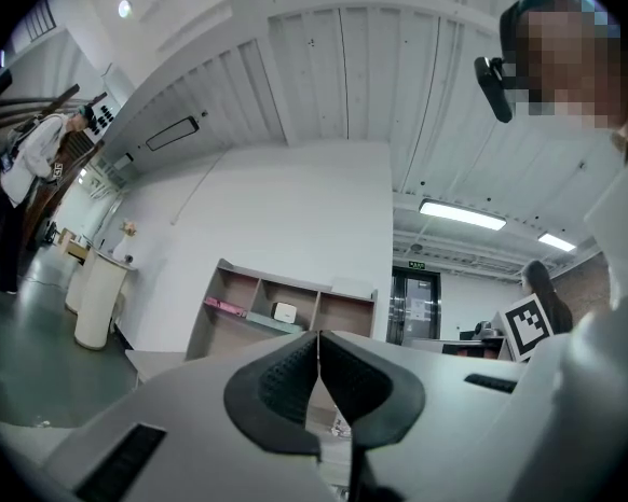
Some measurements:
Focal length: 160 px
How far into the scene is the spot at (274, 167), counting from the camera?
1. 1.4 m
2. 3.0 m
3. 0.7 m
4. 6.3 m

1.

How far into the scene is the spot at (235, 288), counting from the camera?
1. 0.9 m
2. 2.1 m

1.

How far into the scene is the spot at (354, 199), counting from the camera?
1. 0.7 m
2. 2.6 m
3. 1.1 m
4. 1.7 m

3.

